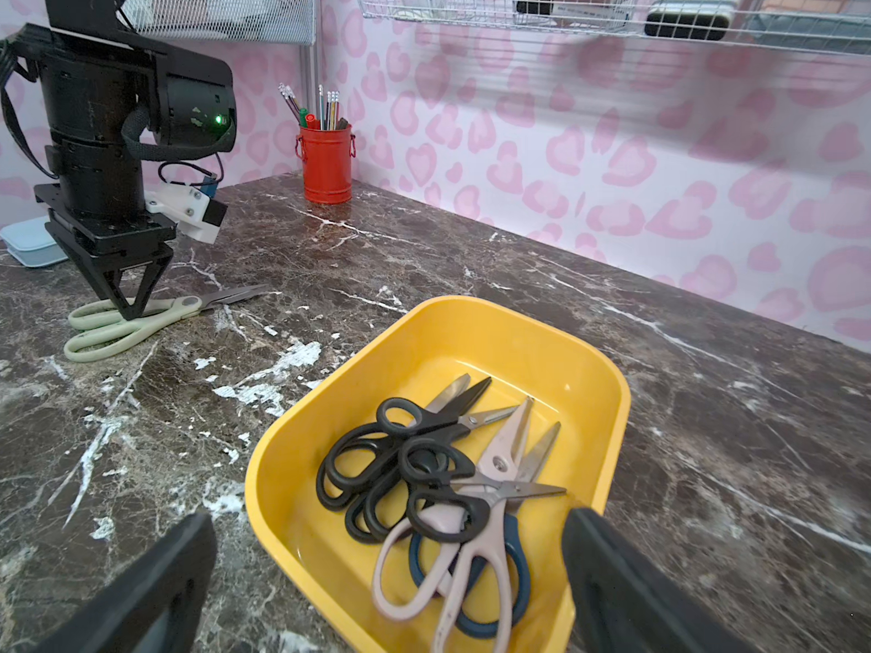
<question>whats the distance gripper tips -> the blue scissors at (x=481, y=631)
Report lengths in centimetres. Return JSON.</question>
<answer>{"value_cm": 13.9}</answer>
